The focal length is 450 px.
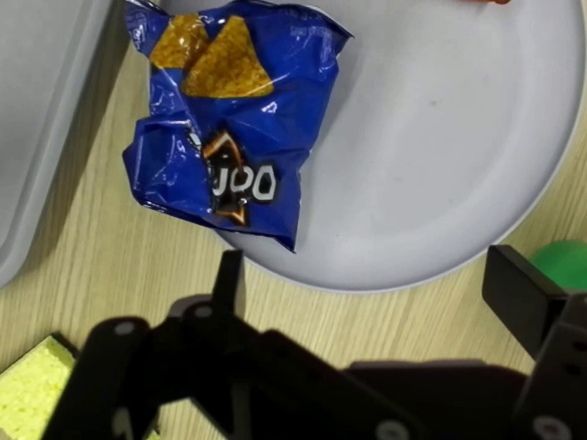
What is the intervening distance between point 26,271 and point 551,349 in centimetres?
30.8

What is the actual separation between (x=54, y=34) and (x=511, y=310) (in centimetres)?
27.3

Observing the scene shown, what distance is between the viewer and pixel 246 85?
227mm

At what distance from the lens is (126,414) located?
3.36 inches

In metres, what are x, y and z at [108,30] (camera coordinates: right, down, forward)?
(-0.110, -0.112, 0.260)

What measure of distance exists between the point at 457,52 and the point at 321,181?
11.5 centimetres

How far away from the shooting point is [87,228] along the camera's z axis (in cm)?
29.0

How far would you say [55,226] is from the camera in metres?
0.288

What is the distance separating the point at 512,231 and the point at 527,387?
244mm

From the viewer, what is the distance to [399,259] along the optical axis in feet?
1.019

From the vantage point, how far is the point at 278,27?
9.01 inches

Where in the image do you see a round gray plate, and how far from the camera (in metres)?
(436, 140), 0.293 metres

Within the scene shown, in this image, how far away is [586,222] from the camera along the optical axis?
12.67 inches

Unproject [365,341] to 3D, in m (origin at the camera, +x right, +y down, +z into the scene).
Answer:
(0.053, 0.090, 0.332)

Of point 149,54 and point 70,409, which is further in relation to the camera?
point 149,54

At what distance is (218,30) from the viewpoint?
0.711ft

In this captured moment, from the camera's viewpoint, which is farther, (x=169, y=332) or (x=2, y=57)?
(x=2, y=57)

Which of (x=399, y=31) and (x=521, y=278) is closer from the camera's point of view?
(x=521, y=278)
